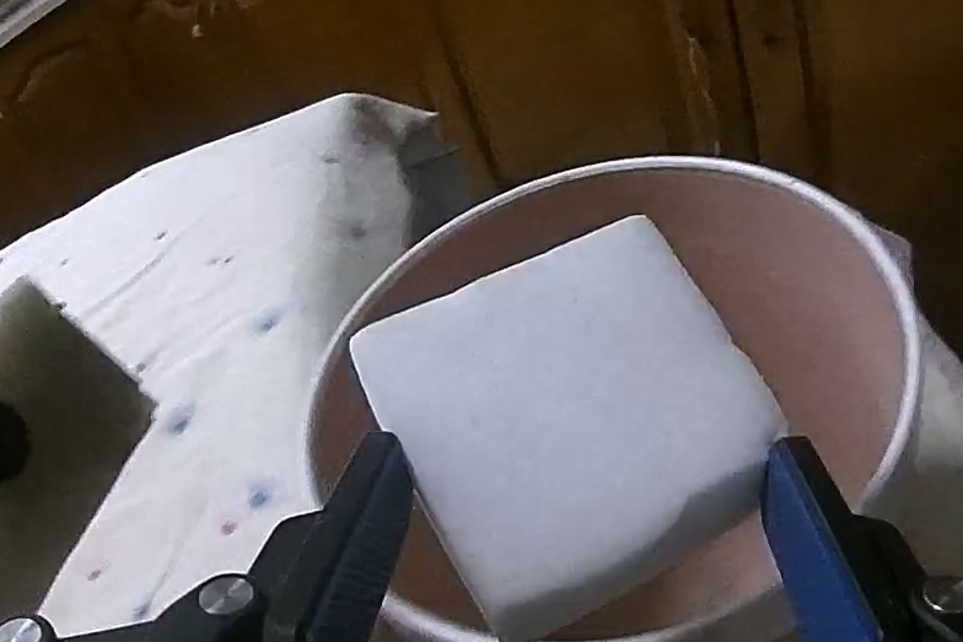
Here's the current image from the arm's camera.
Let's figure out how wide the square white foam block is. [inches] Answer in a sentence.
The physical width of the square white foam block comes out to 2.2 inches.
